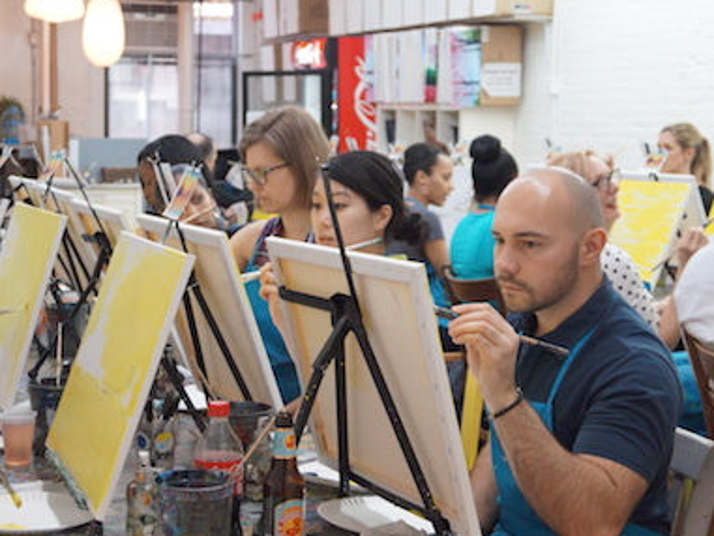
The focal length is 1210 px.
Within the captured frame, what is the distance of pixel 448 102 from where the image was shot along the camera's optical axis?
10843mm

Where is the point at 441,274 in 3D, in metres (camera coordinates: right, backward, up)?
(0.36, -5.14, -0.03)

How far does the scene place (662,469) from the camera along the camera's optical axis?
207 centimetres

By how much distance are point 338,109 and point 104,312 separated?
1060cm

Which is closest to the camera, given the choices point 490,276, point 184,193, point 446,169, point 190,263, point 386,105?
point 190,263

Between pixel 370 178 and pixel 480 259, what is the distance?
197 centimetres

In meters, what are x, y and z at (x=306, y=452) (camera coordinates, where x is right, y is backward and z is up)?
(-0.10, -2.50, -0.38)

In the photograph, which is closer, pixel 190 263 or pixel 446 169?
pixel 190 263

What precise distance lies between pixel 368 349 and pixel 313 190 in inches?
66.6

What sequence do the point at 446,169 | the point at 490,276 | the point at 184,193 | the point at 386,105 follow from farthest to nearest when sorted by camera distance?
the point at 386,105 → the point at 446,169 → the point at 490,276 → the point at 184,193

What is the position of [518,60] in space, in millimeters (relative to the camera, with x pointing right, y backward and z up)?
(1416, -10598, 1820)

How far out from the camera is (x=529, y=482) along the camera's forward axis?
6.44ft

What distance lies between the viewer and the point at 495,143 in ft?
18.3

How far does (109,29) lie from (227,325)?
8.97 metres

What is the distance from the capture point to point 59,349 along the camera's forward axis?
262 cm

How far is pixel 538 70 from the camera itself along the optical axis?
1046cm

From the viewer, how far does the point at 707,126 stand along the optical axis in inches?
328

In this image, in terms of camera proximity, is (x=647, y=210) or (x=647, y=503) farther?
(x=647, y=210)

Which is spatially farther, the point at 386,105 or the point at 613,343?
the point at 386,105

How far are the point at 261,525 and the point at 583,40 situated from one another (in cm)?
843

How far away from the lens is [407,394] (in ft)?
6.01

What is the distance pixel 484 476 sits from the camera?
2386mm

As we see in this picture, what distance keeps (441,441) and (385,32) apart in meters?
10.8
